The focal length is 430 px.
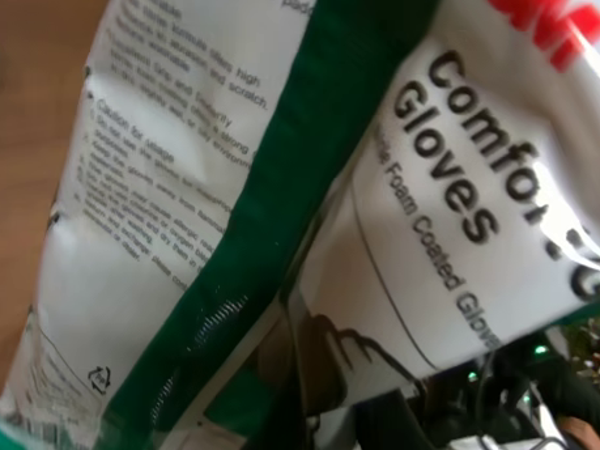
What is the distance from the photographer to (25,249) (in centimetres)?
39.0

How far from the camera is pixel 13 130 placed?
0.429 m

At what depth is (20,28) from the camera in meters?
0.482

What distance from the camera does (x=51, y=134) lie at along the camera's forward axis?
453 millimetres

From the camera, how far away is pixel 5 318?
0.357m

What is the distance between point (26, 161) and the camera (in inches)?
16.72

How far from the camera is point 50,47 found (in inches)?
19.54
